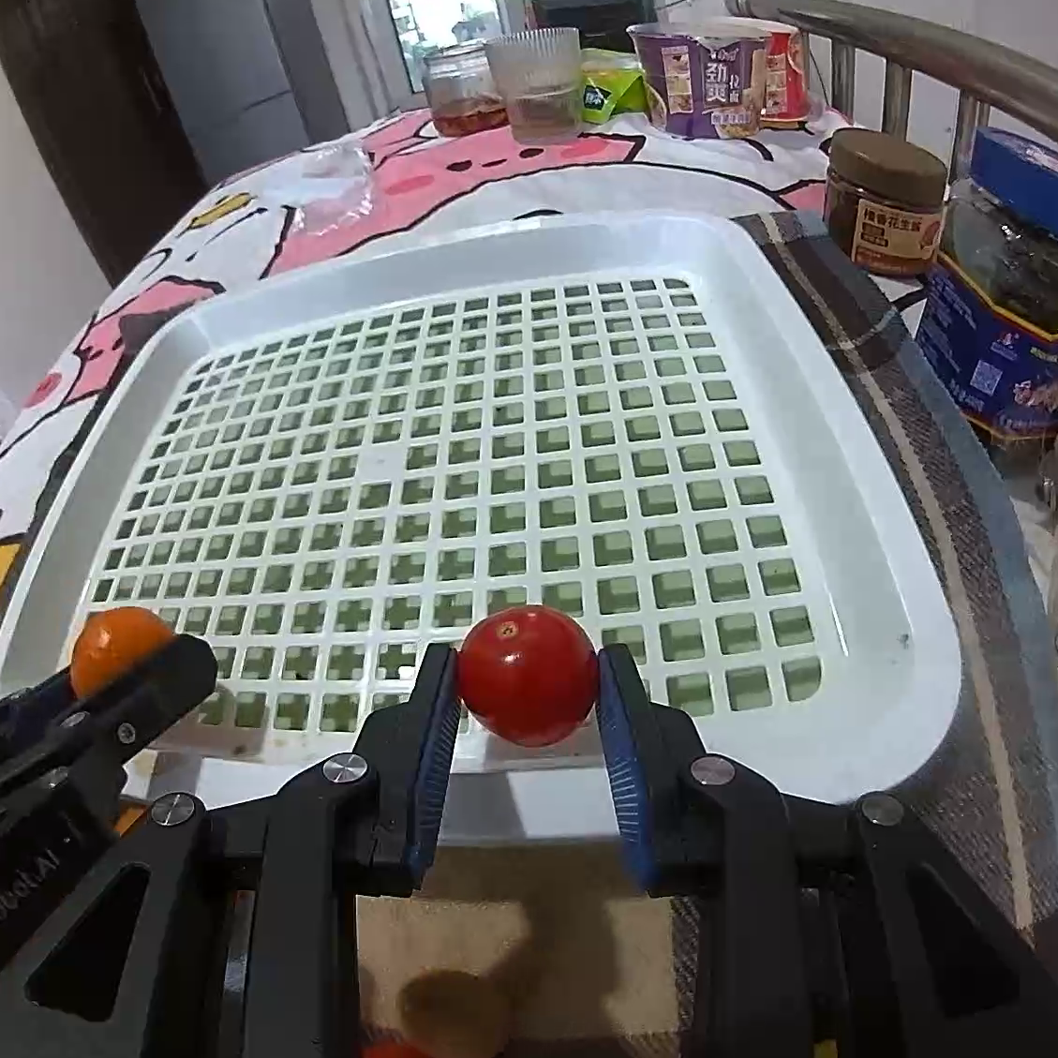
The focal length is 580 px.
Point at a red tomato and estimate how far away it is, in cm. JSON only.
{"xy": [527, 666], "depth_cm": 10.5}
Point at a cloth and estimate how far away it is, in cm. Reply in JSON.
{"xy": [277, 210], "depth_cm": 45.5}
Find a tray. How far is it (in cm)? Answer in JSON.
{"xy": [361, 455], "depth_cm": 20.8}
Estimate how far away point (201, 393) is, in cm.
26.1
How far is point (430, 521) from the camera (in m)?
0.184
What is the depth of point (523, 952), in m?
0.110
